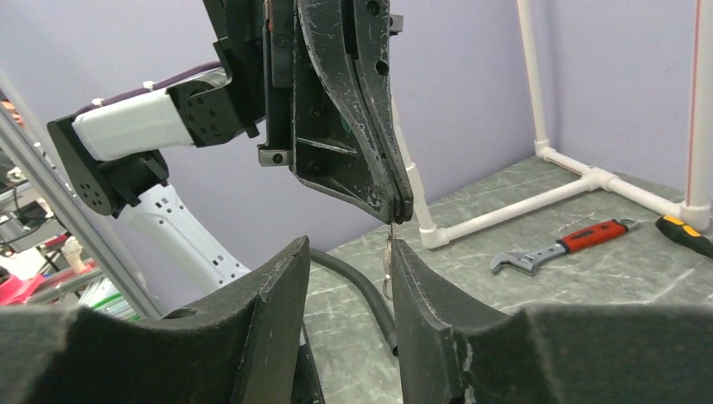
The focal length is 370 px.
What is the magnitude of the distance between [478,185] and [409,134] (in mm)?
217

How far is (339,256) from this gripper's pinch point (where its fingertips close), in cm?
67.5

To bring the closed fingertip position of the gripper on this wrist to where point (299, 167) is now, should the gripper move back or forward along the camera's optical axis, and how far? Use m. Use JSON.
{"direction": "forward", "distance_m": 0.057}

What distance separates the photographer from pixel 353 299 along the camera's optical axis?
671mm

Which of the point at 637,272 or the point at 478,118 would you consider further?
the point at 478,118

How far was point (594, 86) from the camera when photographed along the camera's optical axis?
74.1 centimetres

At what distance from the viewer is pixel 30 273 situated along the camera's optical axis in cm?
120.2

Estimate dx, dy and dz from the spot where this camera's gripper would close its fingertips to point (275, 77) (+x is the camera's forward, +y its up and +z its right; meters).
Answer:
(0.044, 0.084, -0.041)

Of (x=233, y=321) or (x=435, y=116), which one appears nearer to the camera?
(x=233, y=321)

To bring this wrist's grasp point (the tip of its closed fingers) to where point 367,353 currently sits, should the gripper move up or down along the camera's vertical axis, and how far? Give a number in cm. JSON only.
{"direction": "down", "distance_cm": 21.4}

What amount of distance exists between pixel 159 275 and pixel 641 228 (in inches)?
35.82

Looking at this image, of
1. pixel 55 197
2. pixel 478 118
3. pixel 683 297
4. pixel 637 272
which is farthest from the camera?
pixel 478 118

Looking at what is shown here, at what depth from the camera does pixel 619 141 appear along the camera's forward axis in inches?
28.94

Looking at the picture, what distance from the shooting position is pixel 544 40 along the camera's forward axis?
31.85 inches

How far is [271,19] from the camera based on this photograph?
0.184m

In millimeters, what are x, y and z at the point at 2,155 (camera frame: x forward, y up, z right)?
(593, 74, -592)

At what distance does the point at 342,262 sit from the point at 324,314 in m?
0.122

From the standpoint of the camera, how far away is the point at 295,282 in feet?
0.375

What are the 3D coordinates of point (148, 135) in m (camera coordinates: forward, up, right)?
(0.363, 0.064, -0.215)

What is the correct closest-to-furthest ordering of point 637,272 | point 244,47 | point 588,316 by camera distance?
point 588,316
point 244,47
point 637,272

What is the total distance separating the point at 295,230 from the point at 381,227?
0.199m

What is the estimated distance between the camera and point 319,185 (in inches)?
7.86

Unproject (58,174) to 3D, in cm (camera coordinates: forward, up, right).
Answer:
(62.1, 4.4, -52.5)

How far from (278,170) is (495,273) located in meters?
0.472

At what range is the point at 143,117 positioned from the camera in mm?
353

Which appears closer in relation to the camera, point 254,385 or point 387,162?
point 254,385

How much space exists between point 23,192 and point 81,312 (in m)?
0.961
